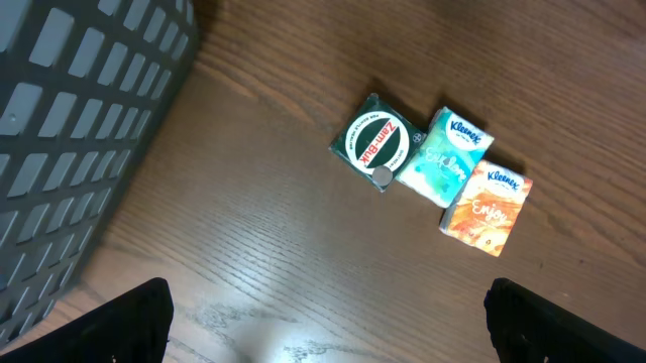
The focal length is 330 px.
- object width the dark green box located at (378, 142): 60mm
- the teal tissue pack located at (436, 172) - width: 47mm
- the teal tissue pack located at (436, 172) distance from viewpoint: 280mm
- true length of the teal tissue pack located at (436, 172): 73mm
